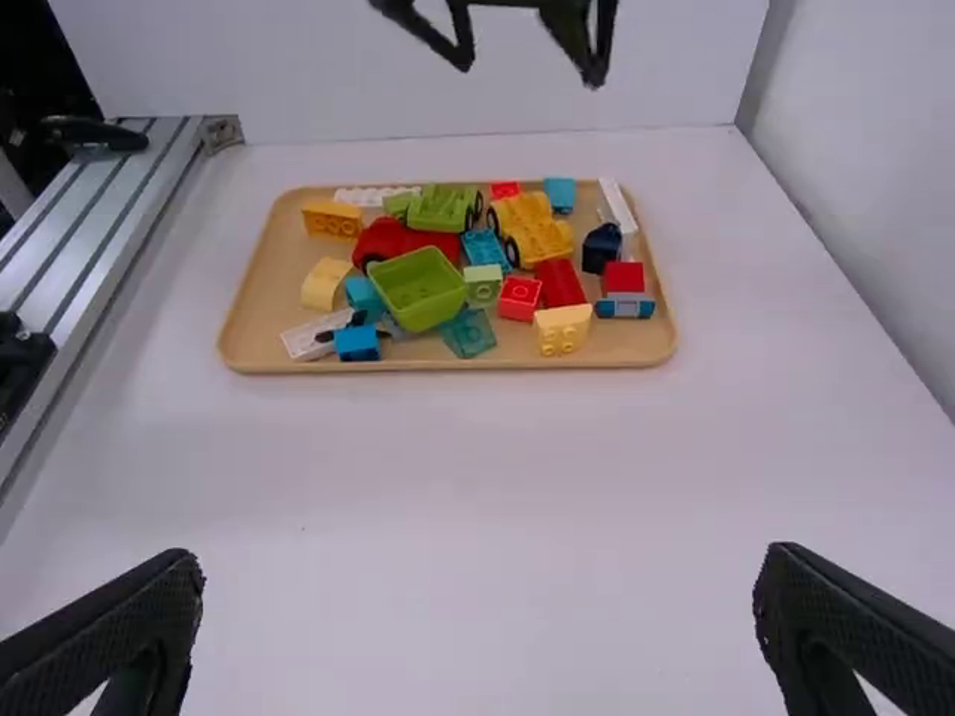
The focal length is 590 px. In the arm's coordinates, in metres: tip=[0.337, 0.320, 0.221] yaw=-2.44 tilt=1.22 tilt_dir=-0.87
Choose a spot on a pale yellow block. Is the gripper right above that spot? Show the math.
Pale yellow block: at (323, 282)
Spot straight below the gripper: below the image
Error right in the image ~ -0.139 m
Error up in the image ~ 0.364 m
Image right, in the arm's axes = (cos(yaw), sin(yaw)) = (cos(-2.44), sin(-2.44)) = (-0.764, -0.645)
Image up, in the arm's axes = (-sin(yaw), cos(yaw)) = (0.645, -0.764)
Move = error right * image right + error up * image up = -0.139 * (-0.764, -0.645) + 0.364 * (0.645, -0.764) = (0.341, -0.188) m
Goal = tip + move = (0.337, 0.320) + (0.341, -0.188) = (0.678, 0.132) m
Length of the move = sqrt(0.341**2 + (-0.188)**2) = 0.389 m
Lined up (within 0.02 m)? 0.389 >= 0.02, so no
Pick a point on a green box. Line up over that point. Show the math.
Green box: at (420, 284)
Spot straight below the gripper: below the image
Error right in the image ~ -0.054 m
Error up in the image ~ 0.357 m
Image right, in the arm's axes = (cos(yaw), sin(yaw)) = (cos(-2.44), sin(-2.44)) = (-0.764, -0.645)
Image up, in the arm's axes = (-sin(yaw), cos(yaw)) = (0.645, -0.764)
Move = error right * image right + error up * image up = -0.054 * (-0.764, -0.645) + 0.357 * (0.645, -0.764) = (0.272, -0.238) m
Goal = tip + move = (0.337, 0.320) + (0.272, -0.238) = (0.609, 0.082) m
Length of the move = sqrt(0.272**2 + (-0.238)**2) = 0.361 m
Already lined up (within 0.02 m)? 0.361 >= 0.02, so no
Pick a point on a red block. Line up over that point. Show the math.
Red block: at (518, 299)
Spot straight below the gripper: below the image
Error right in the image ~ 0.029 m
Error up in the image ~ 0.342 m
Image right, in the arm's axes = (cos(yaw), sin(yaw)) = (cos(-2.44), sin(-2.44)) = (-0.764, -0.645)
Image up, in the arm's axes = (-sin(yaw), cos(yaw)) = (0.645, -0.764)
Move = error right * image right + error up * image up = 0.029 * (-0.764, -0.645) + 0.342 * (0.645, -0.764) = (0.198, -0.280) m
Goal = tip + move = (0.337, 0.320) + (0.198, -0.280) = (0.535, 0.040) m
Length of the move = sqrt(0.198**2 + (-0.280)**2) = 0.343 m
Already lined up (within 0.02 m)? 0.343 >= 0.02, so no
